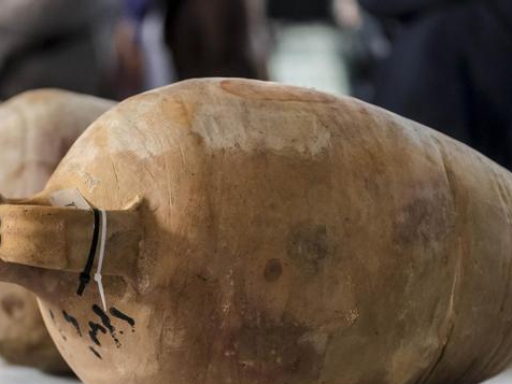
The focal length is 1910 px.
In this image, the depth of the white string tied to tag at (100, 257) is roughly 1.45 metres.
